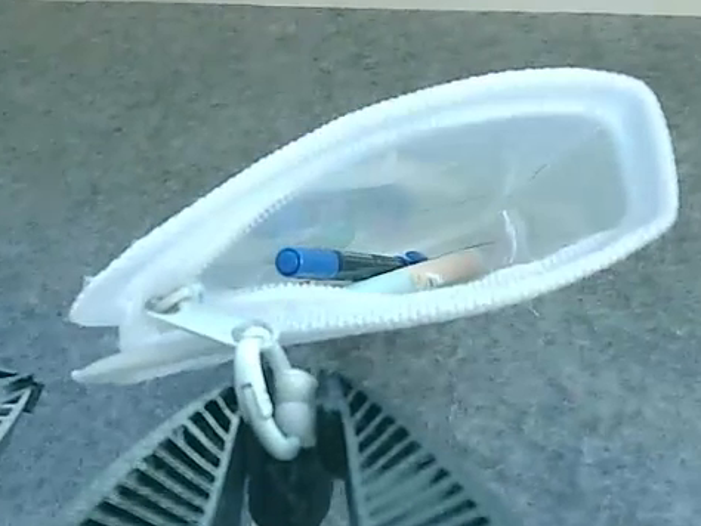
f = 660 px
What's the distance from my viewpoint to pixel column 469, row 350, in cm?
Answer:
It's about 29.7cm away.
Length of the straight line joining pixel column 447, row 37 and pixel column 400, row 353, in cm?
Answer:
Roughly 25.6cm.
Guess how far pixel column 332, row 22 is from the lens. Measure in cm.
Answer:
Looks like 49.8cm.
Find the distance between pixel column 185, row 439 and the camera. Measure in cm.
Answer:
Approximately 10.8cm.
What's the depth to pixel column 34, row 67, in cm?
Answer:
That's 53.9cm.
Of pixel column 400, row 353 and pixel column 447, row 37, which is a longer way from the camera?
Answer:
Probably pixel column 447, row 37.
i need the depth for pixel column 547, row 396
Measure in cm.
Answer:
The depth is 27.8cm.
